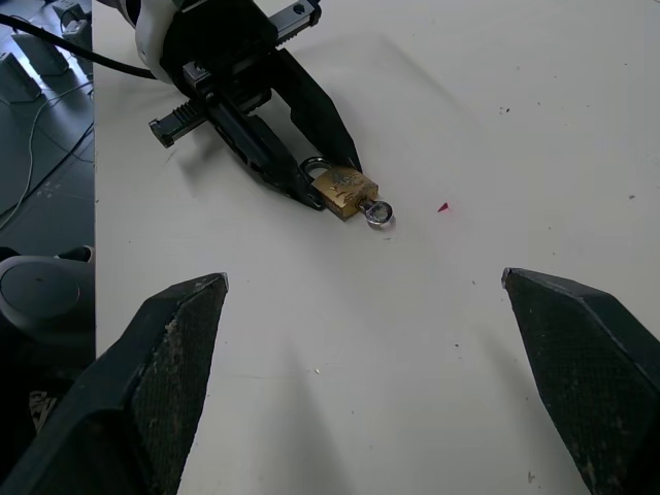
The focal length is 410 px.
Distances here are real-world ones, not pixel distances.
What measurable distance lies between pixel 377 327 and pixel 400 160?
9.7 cm

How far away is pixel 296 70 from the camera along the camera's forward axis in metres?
0.206

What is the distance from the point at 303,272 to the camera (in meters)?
0.184

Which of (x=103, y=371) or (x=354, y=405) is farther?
(x=354, y=405)

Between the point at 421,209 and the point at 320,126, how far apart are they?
6.5cm

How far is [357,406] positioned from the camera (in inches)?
5.86

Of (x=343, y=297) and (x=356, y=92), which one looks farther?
(x=356, y=92)

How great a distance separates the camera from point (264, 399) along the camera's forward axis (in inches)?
6.05

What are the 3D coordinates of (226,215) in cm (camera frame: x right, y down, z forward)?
(-5.0, -1.7, 20.8)

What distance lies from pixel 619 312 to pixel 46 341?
0.407 meters

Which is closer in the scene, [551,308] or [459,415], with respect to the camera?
[551,308]

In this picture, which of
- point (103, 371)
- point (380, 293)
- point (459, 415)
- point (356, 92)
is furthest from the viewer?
point (356, 92)

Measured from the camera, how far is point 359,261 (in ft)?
0.605

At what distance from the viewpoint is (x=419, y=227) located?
19.2 centimetres

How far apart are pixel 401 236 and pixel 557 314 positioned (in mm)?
112

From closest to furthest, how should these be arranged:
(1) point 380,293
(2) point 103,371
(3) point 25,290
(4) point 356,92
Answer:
(2) point 103,371, (1) point 380,293, (4) point 356,92, (3) point 25,290

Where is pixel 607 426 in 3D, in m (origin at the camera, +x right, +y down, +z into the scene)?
(0.047, 0.030, 0.066)

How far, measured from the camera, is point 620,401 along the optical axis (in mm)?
63

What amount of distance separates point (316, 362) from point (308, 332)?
1.3cm

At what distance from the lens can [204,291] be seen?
3.38 inches

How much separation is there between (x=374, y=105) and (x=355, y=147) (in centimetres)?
5.3

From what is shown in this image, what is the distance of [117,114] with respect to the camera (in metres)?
0.270

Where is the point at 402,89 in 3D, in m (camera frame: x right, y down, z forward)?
(0.049, -0.099, 0.251)
